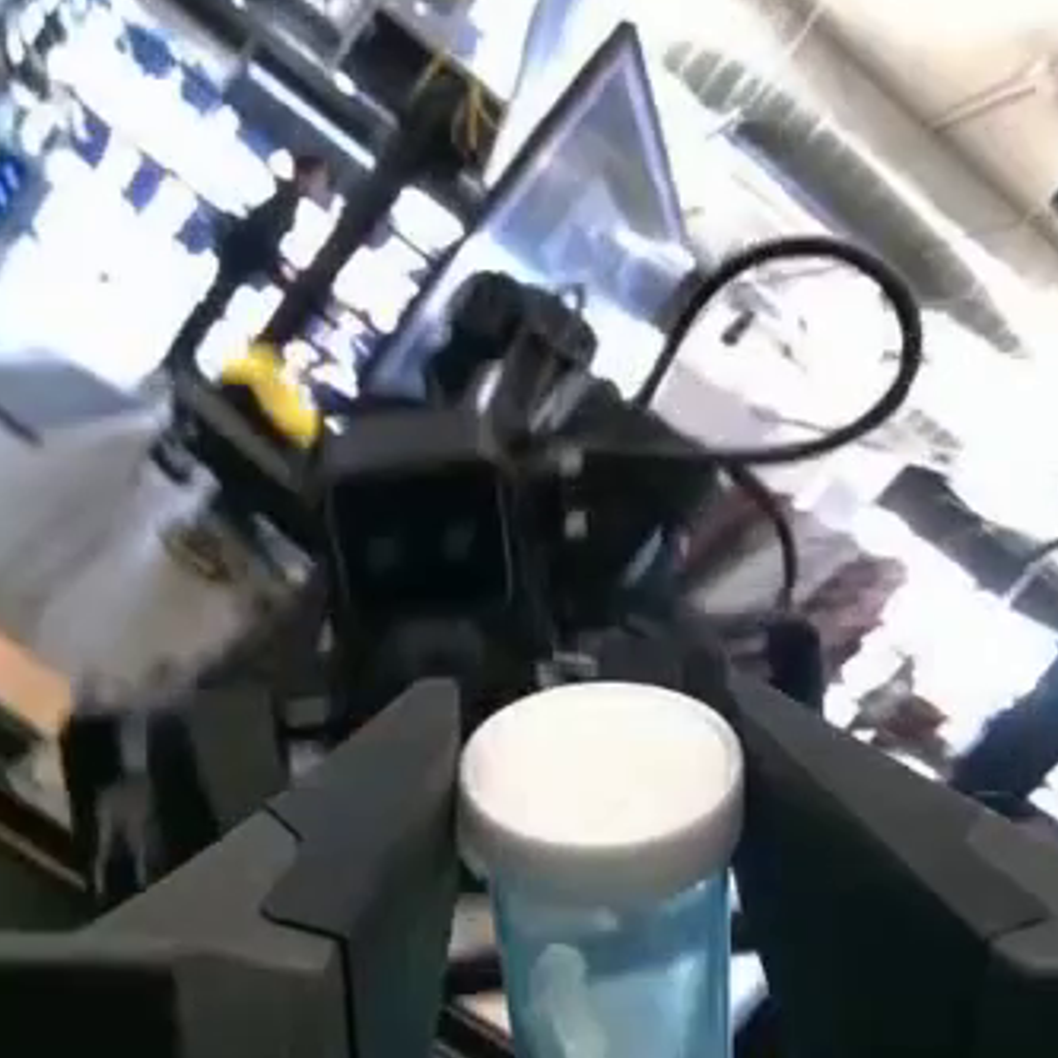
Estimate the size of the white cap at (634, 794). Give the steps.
Physical size ≈ 2.4 cm
Edges: (462, 794), (738, 794)
Size in pixels = 738 − 462 = 276 px
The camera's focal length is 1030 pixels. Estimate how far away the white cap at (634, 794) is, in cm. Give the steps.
Depth = focal length × physical size / size in pixels = 1030 × 2.4 / 276 = 9.0 cm
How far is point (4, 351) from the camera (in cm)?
420.3
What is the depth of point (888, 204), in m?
3.932
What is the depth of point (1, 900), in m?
0.503
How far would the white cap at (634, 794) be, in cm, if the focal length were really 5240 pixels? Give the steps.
Depth = focal length × physical size / size in pixels = 5240 × 2.4 / 276 = 45.6 cm
